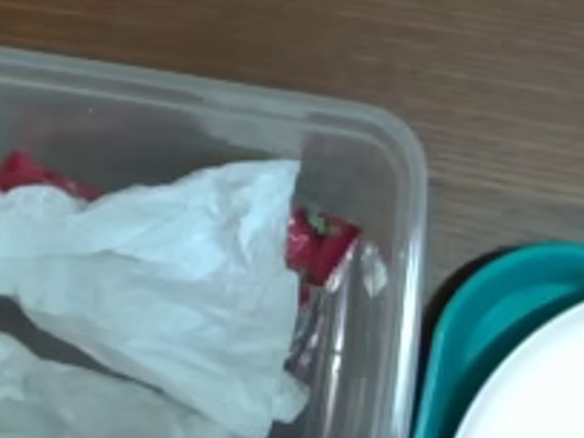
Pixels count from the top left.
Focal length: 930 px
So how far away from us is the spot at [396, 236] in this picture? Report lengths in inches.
10.4 inches
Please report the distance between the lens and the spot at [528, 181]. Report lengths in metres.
0.371 metres
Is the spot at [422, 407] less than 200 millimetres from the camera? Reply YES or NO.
NO
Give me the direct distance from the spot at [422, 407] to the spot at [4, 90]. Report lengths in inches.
7.4 inches
